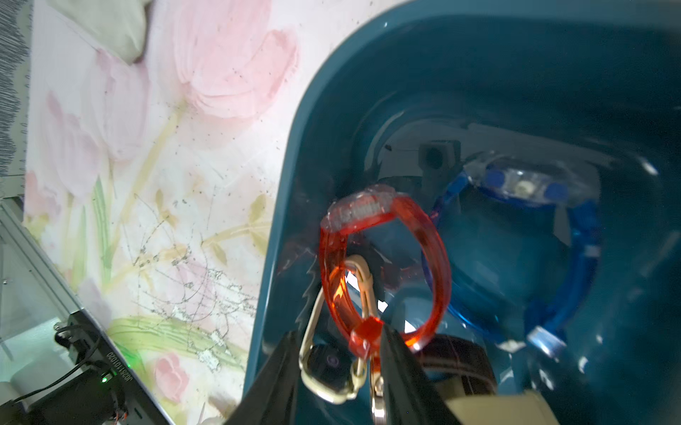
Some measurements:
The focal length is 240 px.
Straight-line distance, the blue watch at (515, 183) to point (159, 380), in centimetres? about 38.9 cm
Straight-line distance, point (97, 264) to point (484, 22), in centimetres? about 41.2 cm
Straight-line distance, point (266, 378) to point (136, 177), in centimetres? about 24.9 cm
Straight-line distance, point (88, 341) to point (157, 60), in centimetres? about 34.7 cm
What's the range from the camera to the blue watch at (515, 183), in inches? about 3.5 in
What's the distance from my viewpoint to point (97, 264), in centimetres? about 28.7 cm
